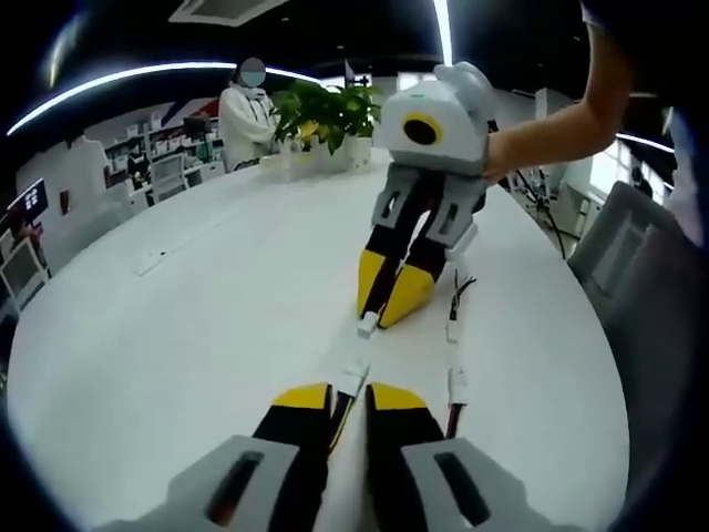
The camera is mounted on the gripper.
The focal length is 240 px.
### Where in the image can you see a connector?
(353, 377)

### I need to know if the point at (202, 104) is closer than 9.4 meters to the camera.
Yes

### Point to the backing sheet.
Not in this picture

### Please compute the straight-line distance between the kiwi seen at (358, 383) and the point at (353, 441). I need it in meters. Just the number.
Not in this picture

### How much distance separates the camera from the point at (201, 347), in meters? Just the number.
0.145

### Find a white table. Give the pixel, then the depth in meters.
(199, 333), 0.157 meters

